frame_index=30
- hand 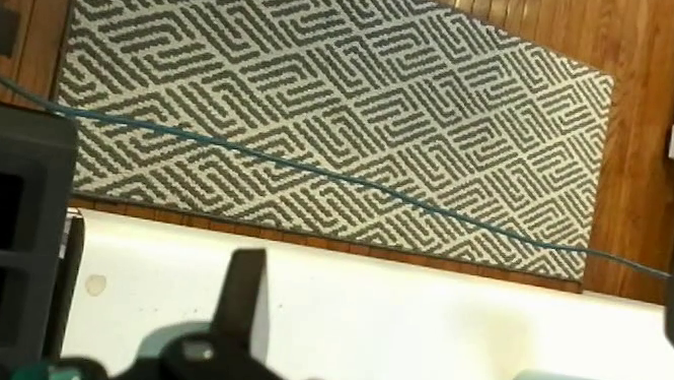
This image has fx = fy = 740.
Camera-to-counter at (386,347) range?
About 0.56 m from the camera.
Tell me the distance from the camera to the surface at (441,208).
Around 1.96 m.
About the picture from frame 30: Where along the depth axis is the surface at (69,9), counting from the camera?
Its depth is about 1.35 m.
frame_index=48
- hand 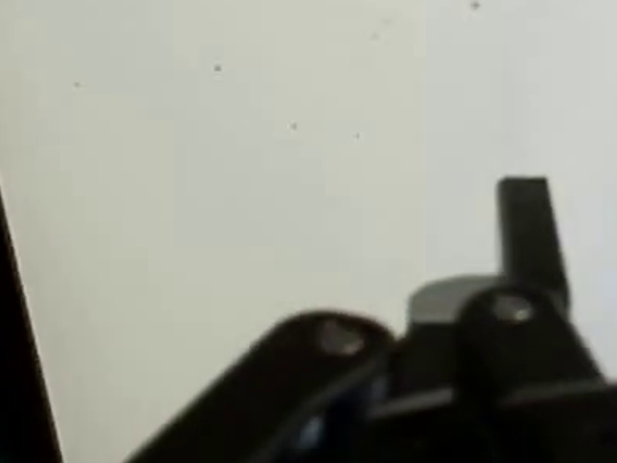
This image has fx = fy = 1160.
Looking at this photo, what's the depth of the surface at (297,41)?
It's roughly 0.32 m from the lens.
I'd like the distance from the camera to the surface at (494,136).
About 0.34 m from the camera.
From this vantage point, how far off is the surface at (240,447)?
I'd estimate 0.11 m.
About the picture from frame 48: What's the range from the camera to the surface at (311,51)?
Around 0.32 m.
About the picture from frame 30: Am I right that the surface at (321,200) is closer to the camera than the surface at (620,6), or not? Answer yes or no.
Yes.
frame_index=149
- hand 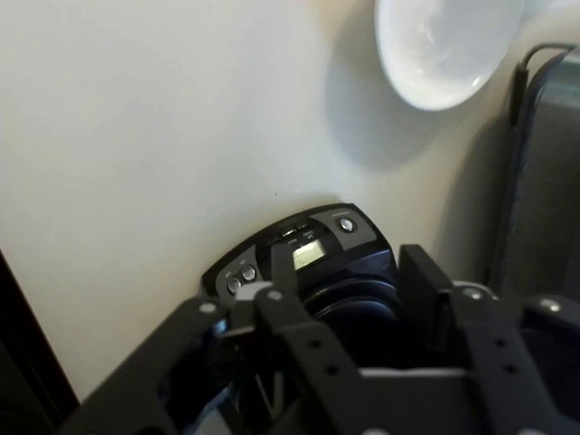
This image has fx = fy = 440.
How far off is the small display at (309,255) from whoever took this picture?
Roughly 0.32 m from the viewpoint.
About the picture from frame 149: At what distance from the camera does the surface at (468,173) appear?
About 0.44 m from the camera.
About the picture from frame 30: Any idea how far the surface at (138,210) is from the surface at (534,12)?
Approximately 1.30 m.
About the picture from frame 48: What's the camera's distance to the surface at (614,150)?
Around 0.36 m.
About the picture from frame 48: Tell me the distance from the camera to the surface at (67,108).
Close to 0.31 m.
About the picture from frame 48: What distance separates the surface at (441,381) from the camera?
Looks like 0.12 m.
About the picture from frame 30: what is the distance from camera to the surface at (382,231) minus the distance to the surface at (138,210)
It's 0.37 m farther away.
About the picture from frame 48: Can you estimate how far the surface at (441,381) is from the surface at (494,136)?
My estimate is 0.23 m.
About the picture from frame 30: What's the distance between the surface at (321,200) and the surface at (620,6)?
Roughly 1.28 m.
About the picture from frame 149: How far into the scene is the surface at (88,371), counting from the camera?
Maybe 0.31 m.
